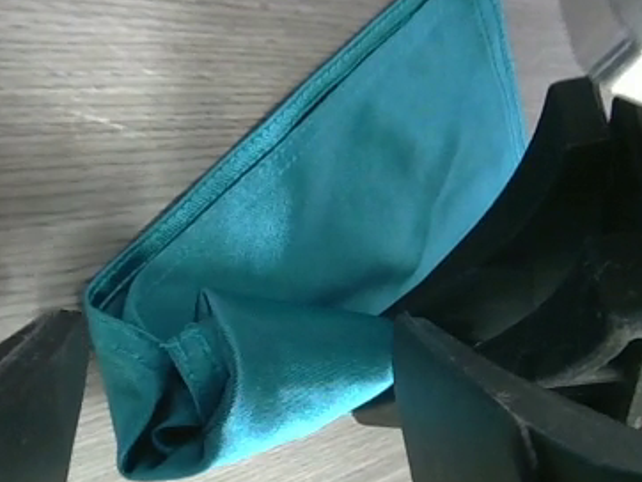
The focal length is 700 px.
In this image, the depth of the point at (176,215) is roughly 0.18 m.
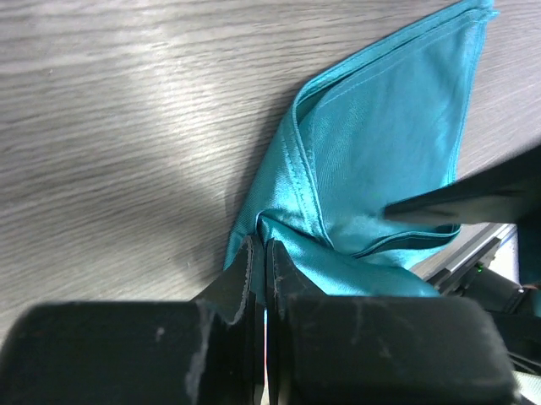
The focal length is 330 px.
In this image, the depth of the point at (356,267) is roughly 0.21 m.
